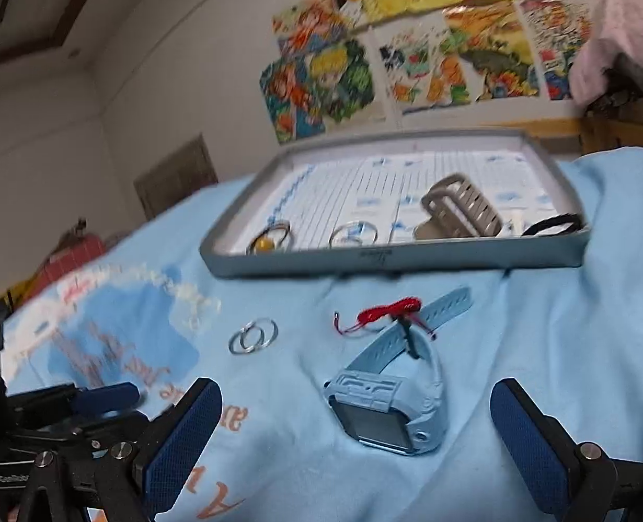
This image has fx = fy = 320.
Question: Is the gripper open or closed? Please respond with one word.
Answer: Open

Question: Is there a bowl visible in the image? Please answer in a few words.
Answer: No, there is not.

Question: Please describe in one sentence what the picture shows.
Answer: A gripper is positioned over a light blue printed cloth on which lie a blue watch, a red cord and metal rings, with a grey tray of small items behind them and colourful pictures on the wall.

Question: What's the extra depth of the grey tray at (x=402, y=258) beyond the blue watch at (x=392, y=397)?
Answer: Approx. 0.122 meters

